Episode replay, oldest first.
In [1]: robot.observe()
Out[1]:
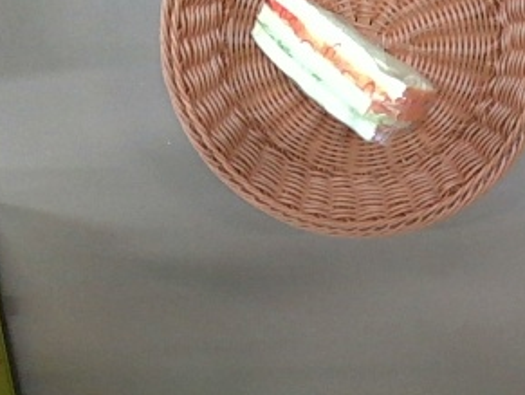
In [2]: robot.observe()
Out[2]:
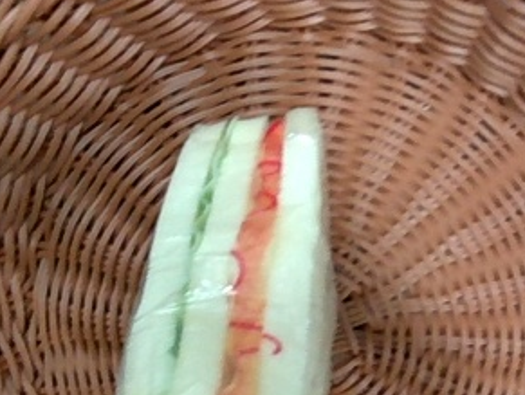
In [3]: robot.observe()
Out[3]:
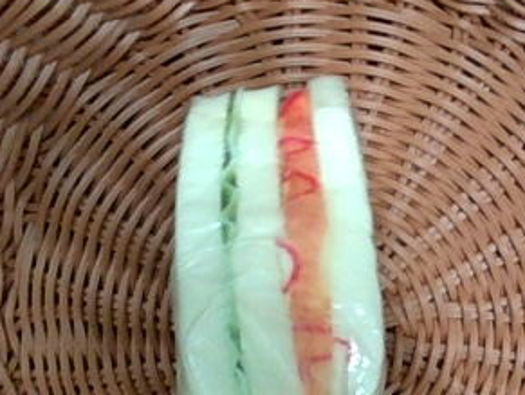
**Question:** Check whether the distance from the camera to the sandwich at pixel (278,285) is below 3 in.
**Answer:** no

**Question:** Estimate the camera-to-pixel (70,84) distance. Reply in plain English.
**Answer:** Estimated at 9.1 in.

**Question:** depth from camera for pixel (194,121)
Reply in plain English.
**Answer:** It's 7.8 in away.

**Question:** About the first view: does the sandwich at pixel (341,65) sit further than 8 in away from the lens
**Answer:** yes

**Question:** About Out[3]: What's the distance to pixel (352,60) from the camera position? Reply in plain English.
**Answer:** Looks like 8.9 in.

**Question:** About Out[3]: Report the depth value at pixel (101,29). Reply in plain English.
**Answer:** Around 8.8 in.

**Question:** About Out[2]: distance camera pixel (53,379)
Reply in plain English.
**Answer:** Around 11.2 in.

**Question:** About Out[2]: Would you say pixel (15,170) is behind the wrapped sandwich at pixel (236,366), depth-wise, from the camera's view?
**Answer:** yes

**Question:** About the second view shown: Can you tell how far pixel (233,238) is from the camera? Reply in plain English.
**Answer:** Roughly 8.1 in.

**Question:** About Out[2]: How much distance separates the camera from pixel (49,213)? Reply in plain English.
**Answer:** It's roughly 10.9 in from the lens.

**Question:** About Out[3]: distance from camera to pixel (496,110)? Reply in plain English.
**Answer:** It's 8.6 in away.

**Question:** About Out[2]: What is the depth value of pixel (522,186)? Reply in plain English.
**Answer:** Maybe 9.7 in.

